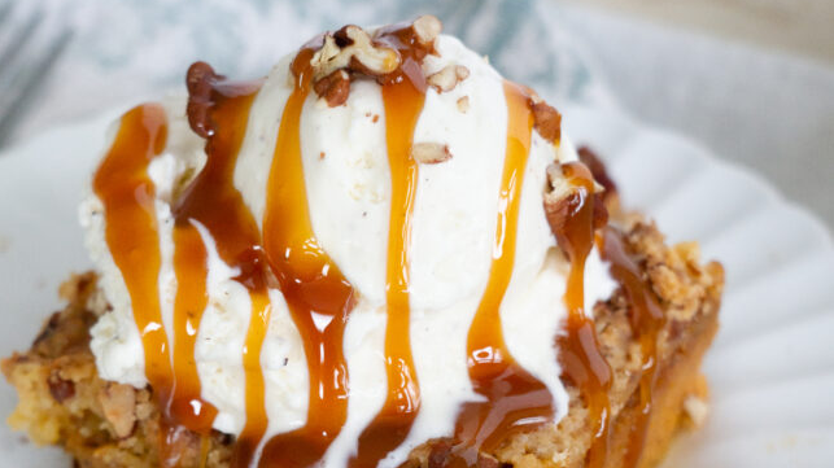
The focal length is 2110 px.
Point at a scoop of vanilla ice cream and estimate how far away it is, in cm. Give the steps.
Position in the image: (362, 257)
Edge pixels: (94, 329), (540, 211)
Size in the image = √((540 - 94)² + (329 - 211)²) = 461 px
Real size ≈ 5.6 cm
Depth = focal length · real size / size in the image = 2110 · 5.6 / 461 = 25.6 cm
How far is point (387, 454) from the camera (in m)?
0.255
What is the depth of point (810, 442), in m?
0.276
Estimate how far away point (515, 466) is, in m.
0.256
